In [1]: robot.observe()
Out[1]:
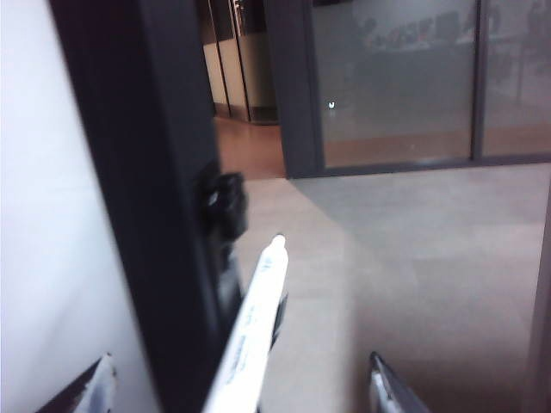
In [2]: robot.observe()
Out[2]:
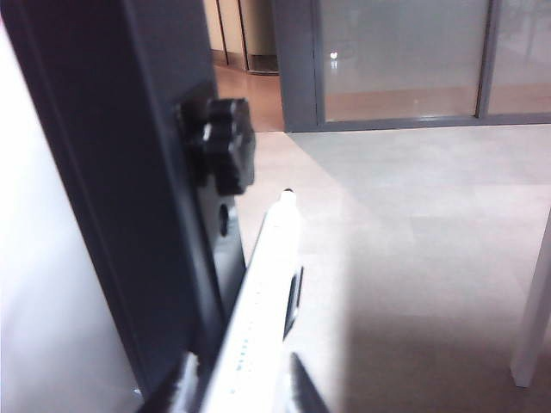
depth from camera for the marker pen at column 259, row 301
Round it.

Close to 0.1 m.

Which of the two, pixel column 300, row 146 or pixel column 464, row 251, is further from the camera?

Farther: pixel column 300, row 146

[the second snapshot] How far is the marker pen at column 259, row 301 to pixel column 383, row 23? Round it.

I'd say 2.6 m.

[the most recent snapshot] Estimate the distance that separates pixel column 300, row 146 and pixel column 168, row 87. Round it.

Just about 2.7 m.

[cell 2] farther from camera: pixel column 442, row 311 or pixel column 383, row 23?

I'd go with pixel column 383, row 23.

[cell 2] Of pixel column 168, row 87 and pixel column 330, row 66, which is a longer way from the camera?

Pixel column 330, row 66 is the farther one.

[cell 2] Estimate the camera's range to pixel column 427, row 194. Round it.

2.0 m.

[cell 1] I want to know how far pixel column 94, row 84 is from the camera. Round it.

Roughly 0.1 m from the viewpoint.

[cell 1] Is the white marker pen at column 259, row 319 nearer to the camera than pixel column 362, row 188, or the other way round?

That would be the white marker pen at column 259, row 319.

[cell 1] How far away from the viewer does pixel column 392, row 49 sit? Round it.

The depth is 2.5 m.

